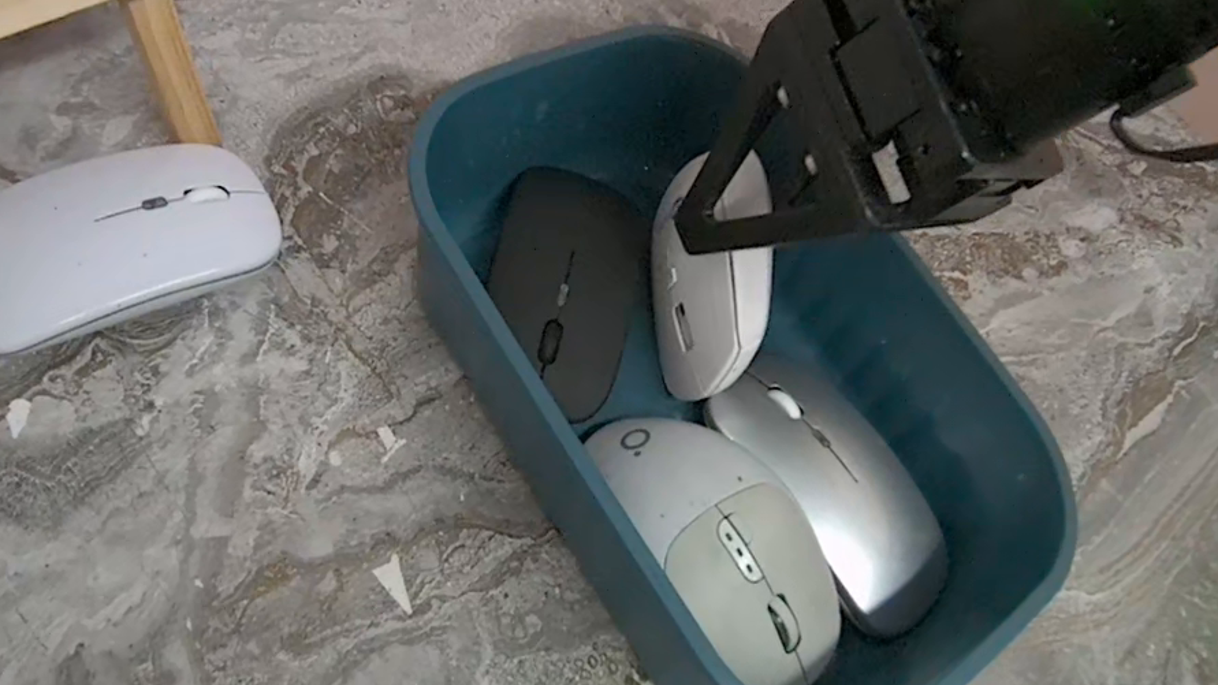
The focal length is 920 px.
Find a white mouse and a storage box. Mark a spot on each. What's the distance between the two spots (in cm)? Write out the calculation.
White mouse: at (129, 231), depth ≈ 30.4 cm
Storage box: at (611, 105), depth ≈ 37.0 cm
Gap across the image ≈ 17.3 cm
Depth gap = 37.0 - 30.4 = 6.6 cm
Total distance = sqrt(gap across the image^2 + depth gap^2) = sqrt(17.3^2 + 6.6^2) = 18.5 cm
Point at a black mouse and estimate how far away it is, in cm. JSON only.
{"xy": [566, 271], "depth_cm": 34.5}
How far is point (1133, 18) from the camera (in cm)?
22.7
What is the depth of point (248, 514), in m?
0.299
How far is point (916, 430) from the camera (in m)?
0.364
